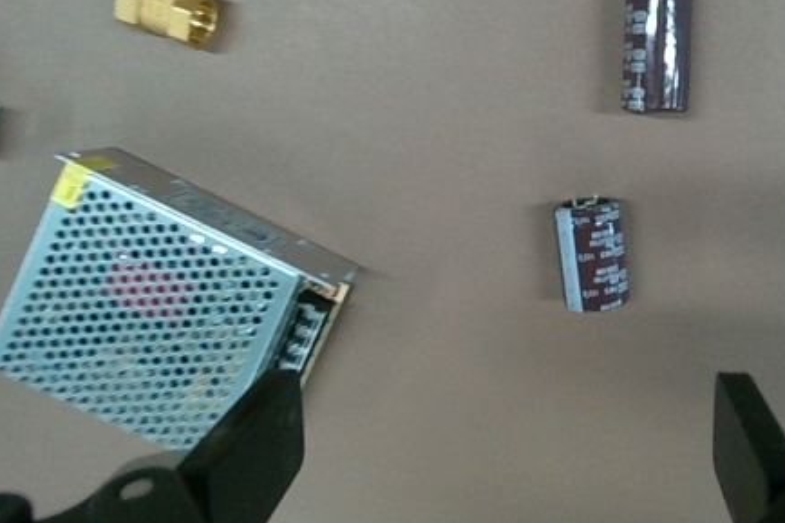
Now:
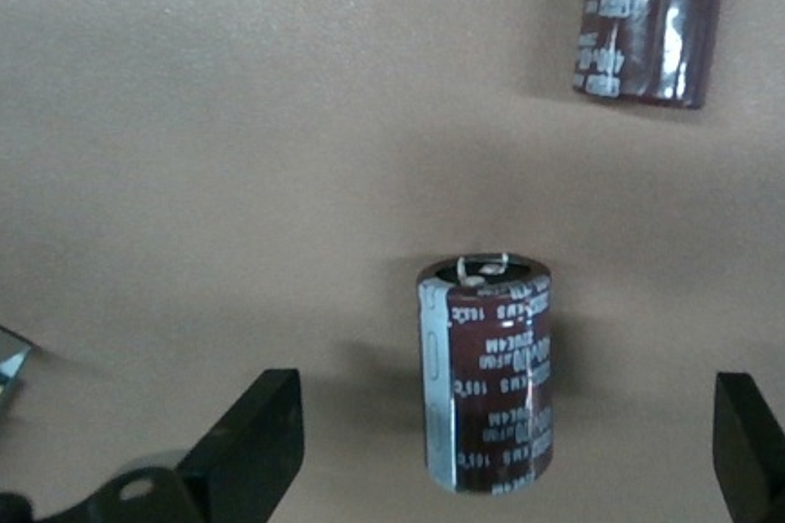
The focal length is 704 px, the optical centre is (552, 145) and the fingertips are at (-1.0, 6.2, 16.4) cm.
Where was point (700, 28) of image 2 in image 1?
[681, 73]
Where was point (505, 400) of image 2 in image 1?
[603, 262]
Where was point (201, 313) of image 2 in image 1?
[442, 243]
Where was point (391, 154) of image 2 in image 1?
[530, 149]
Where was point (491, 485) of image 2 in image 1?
[600, 306]
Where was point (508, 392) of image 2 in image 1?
[604, 258]
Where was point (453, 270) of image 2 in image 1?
[570, 204]
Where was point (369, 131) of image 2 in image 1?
[518, 138]
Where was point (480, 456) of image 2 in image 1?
[593, 291]
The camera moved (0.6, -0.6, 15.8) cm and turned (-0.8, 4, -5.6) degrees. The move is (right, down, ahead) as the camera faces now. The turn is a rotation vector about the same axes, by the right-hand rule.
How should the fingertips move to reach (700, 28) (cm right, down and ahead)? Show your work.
Same point in image 1: (681, 73)
Lens distortion: small
With the camera's turn undone = (681, 73) rotated by (0.8, -4, 5.6) degrees = (638, 74)
Shift in x = 638 - 700 = -62 px
Pixels from centre = 638 - 552 = 86 px
Depth = (focal length * move right - pixels from centre * move ahead) / shift = (704 * 0.6 - 86 * 15.8) / (-62) = (422.4 - 1358.8) / (-62) = -936.4 / (-62) = 15.1 cm
Right of the camera = (x - centre x) * depth / focal length = (700 - 552) * 15.1 / 704 = 3.2 cm
Down from the camera = (y - centre y) * depth / focal length = (28 - 145) * 15.1 / 704 = -2.5 cm
Offset = (right, down, depth) - fingertips = (3.2, -2.5, 15.1) - (-1.0, 6.2, 16.4) = (4.2, -8.7, -1.3) cm
Between the fingers? no
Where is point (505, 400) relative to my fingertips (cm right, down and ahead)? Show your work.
Same point in image 1: (603, 262)
Lens distortion: small
With the camera's turn undone = (603, 262) rotated by (0.8, -4, 5.6) degrees = (543, 254)
Shift in y = 254 - 400 = -146 px
Pixels from centre = 254 - 145 = 109 px
Depth = (focal length * move down - pixels from centre * move ahead) / shift = (704 * (-0.6) - 109 * 15.8) / (-146) = (-422.4 - 1722.2) / (-146) = -2144.6 / (-146) = 14.7 cm
Right of the camera = (x - centre x) * depth / focal length = (505 - 552) * 14.7 / 704 = -1.0 cm
Down from the camera = (y - centre y) * depth / focal length = (400 - 145) * 14.7 / 704 = 5.3 cm
Offset = (right, down, depth) - fingertips = (-1.0, 5.3, 14.7) - (-1.0, 6.2, 16.4) = (0.0, -0.9, -1.7) cm
Between the fingers? maybe
